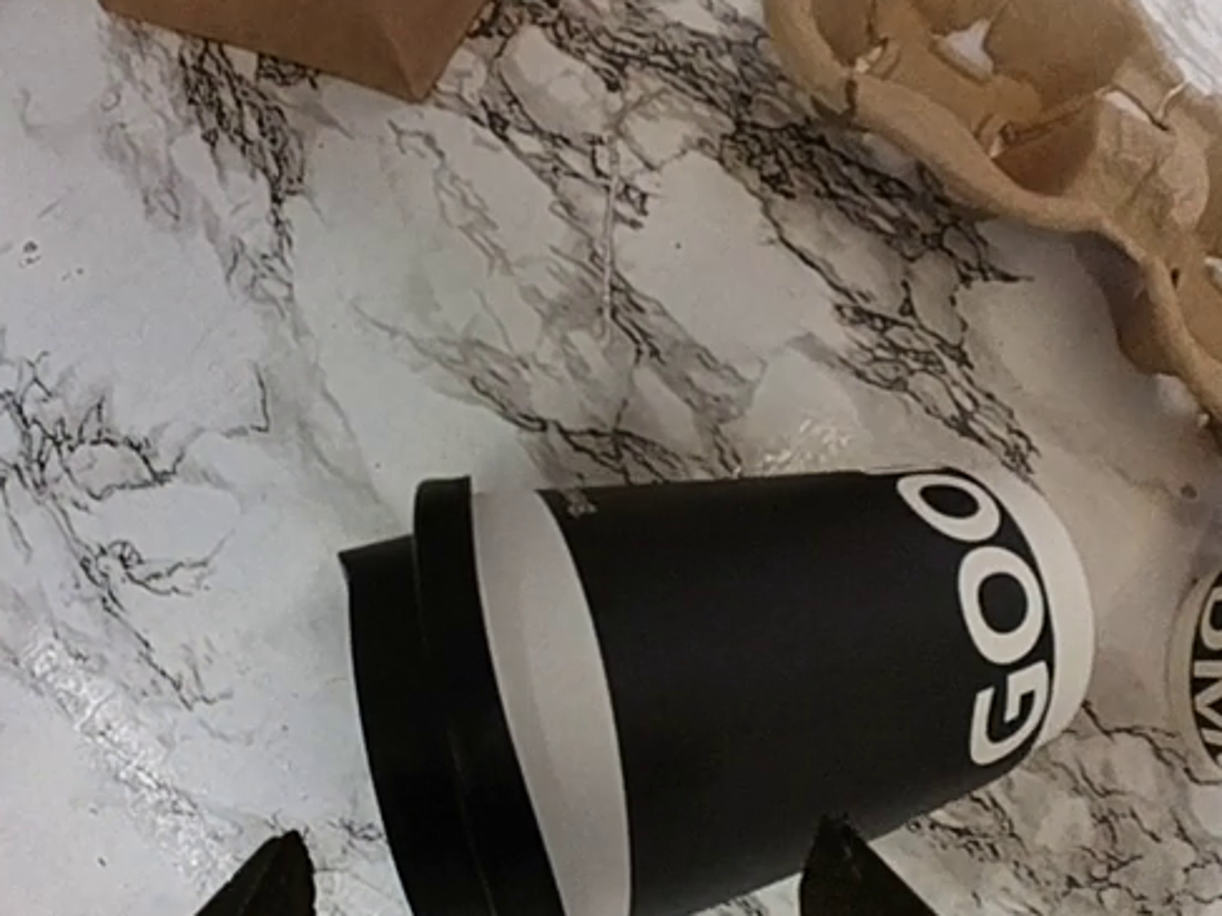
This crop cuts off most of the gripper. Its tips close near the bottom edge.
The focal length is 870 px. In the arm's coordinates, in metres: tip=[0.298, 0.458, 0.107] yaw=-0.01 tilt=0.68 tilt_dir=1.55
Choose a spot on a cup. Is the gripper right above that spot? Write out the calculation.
Cup: at (628, 688)
Where the gripper would land: (557, 858)
Gap right in the picture ~ 0.010 m
Gap up in the picture ~ 0.023 m
Picture right, in the arm's axes = (cos(yaw), sin(yaw)) = (cos(-0.01), sin(-0.01)) = (1.000, -0.010)
Picture up, in the arm's axes = (-sin(yaw), cos(yaw)) = (0.010, 1.000)
Move = gap right * picture right + gap up * picture up = 0.010 * (1.000, -0.010) + 0.023 * (0.010, 1.000) = (0.010, 0.023) m
Goal = tip + move = (0.298, 0.458) + (0.010, 0.023) = (0.308, 0.481) m
Distance to move = sqrt(0.010**2 + 0.023**2) = 0.025 m
Lined up (within 0.02 m)? 0.025 >= 0.02, so no
